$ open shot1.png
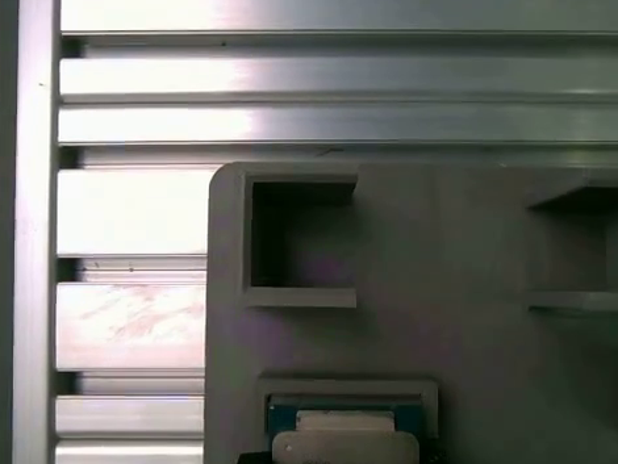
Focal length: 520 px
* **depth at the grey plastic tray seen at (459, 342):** 17cm
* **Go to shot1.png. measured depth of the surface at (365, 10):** 19cm
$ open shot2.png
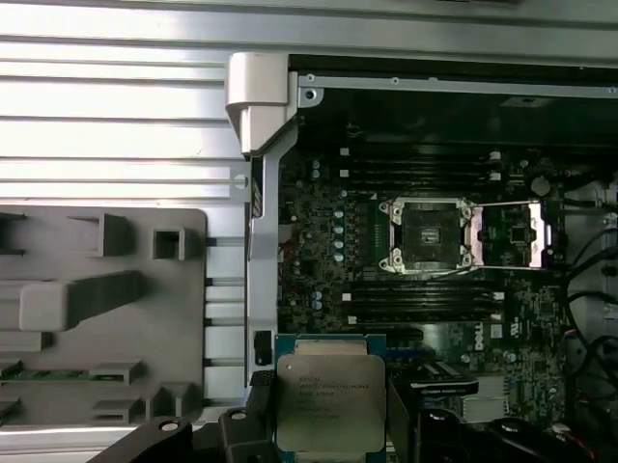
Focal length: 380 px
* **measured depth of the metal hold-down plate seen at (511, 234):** 38cm
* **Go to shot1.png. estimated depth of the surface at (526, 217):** 18cm
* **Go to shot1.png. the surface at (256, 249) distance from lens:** 15cm
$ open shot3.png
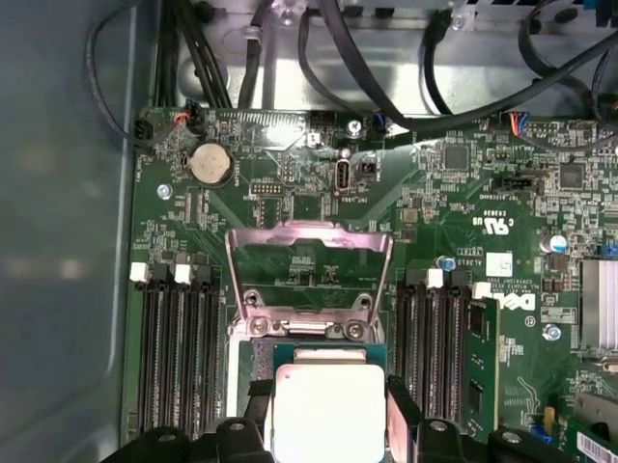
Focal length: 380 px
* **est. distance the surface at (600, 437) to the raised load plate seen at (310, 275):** 13cm
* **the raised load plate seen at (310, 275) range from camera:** 19cm
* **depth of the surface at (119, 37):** 18cm
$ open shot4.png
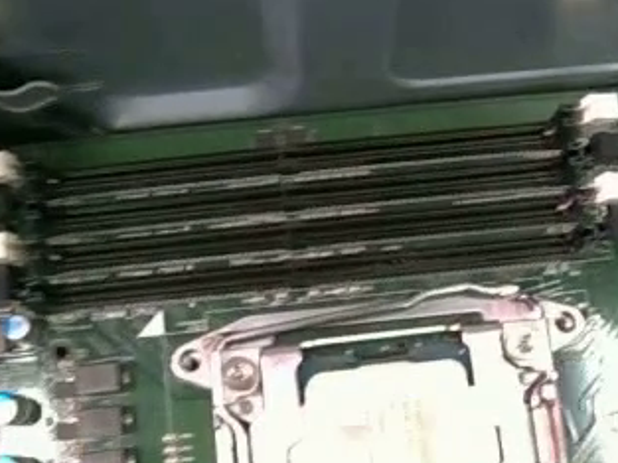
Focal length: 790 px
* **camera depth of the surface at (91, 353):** 19cm
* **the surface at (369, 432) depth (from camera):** 18cm
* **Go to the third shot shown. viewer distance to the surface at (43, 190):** 13cm
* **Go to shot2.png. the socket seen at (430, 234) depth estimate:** 37cm
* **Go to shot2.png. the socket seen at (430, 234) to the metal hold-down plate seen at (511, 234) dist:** 9cm
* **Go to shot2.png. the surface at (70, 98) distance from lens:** 37cm
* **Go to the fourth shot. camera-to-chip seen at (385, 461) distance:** 18cm
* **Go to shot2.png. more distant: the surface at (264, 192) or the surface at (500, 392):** the surface at (500, 392)
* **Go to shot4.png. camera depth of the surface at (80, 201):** 20cm
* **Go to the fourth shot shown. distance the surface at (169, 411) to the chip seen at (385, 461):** 5cm
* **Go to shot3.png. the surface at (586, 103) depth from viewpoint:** 20cm
